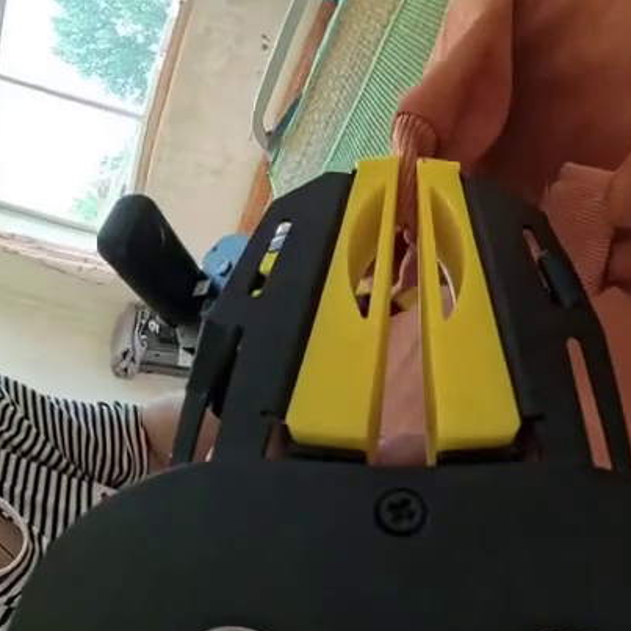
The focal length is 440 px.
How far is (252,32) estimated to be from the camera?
2.515 m

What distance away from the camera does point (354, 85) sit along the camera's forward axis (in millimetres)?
612

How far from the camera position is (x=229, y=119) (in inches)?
116.98

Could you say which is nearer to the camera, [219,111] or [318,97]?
[318,97]

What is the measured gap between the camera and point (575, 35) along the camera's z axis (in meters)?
0.213

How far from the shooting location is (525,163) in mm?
263

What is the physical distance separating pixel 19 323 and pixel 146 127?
2.212m

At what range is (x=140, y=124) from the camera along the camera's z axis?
304.7 cm

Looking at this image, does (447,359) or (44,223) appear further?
(44,223)

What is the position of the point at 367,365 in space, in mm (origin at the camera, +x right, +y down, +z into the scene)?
(8, 9, 75)

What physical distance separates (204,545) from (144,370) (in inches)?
168.06

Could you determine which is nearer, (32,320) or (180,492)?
(180,492)

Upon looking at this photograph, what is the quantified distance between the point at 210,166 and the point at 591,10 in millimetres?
3324

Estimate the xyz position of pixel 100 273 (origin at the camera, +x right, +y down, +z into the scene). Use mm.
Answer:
(-1914, -269, 3754)

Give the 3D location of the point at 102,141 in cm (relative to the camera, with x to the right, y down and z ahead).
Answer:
(-175.1, -124.2, 313.9)

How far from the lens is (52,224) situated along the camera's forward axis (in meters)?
3.552

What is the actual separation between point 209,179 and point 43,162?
4.840ft

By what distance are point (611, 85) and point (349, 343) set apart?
247 millimetres

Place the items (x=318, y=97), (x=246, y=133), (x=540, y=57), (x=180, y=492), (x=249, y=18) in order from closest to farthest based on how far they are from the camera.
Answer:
(x=180, y=492)
(x=540, y=57)
(x=318, y=97)
(x=249, y=18)
(x=246, y=133)

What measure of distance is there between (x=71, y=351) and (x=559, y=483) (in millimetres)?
4409

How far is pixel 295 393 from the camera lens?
7.3 cm

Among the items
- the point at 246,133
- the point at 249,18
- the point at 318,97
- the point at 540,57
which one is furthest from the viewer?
the point at 246,133

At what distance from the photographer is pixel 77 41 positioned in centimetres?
250.3
